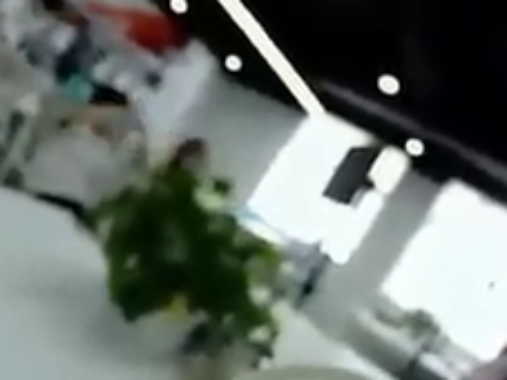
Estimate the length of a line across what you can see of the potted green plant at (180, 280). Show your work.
Real size ~ 26.6 cm
Edges: (128, 321), (250, 228)
Apparent size = sqrt((250 - 128)**2 + (321 - 228)**2) = 153 px
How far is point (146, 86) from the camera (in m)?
5.537
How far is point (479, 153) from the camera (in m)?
4.707
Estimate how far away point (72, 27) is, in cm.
434.1
